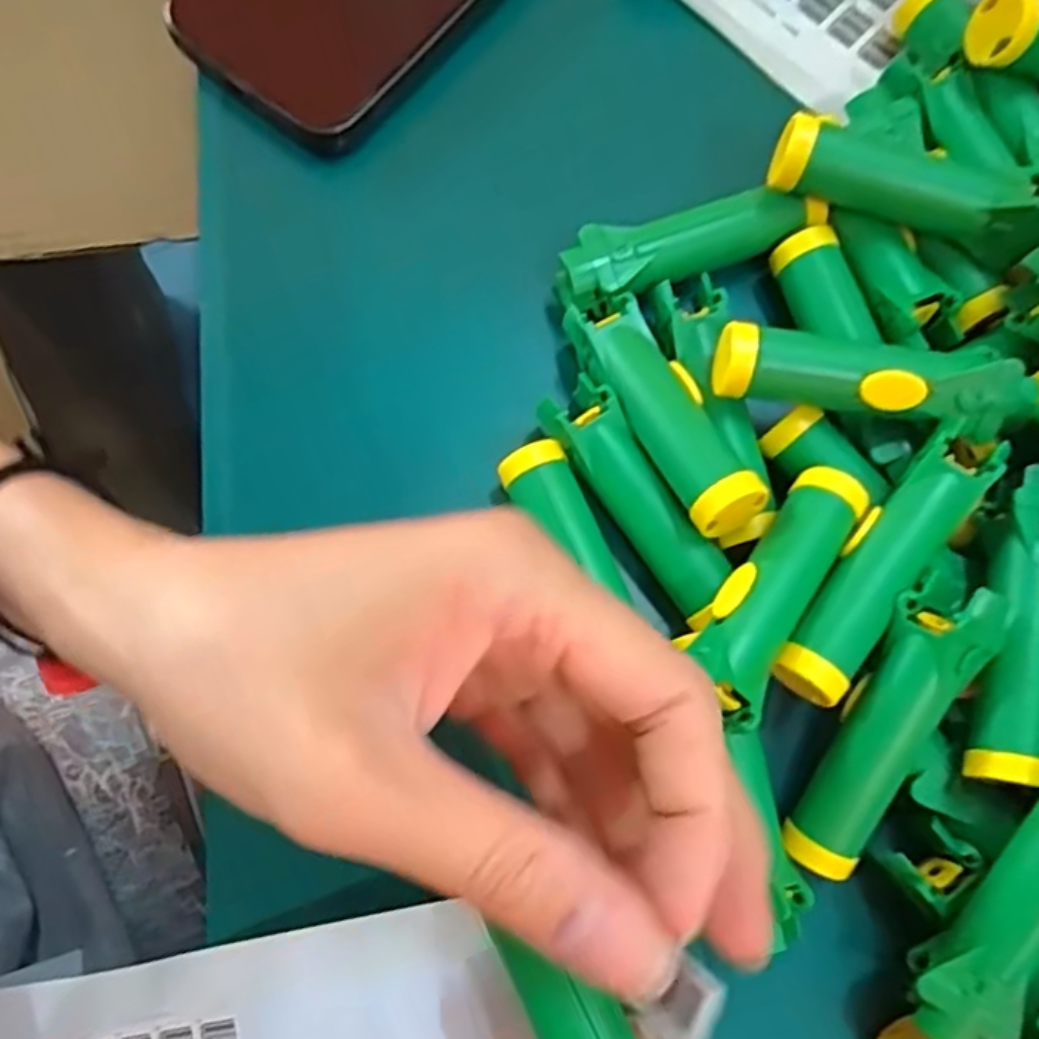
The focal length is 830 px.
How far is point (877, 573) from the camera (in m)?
0.205
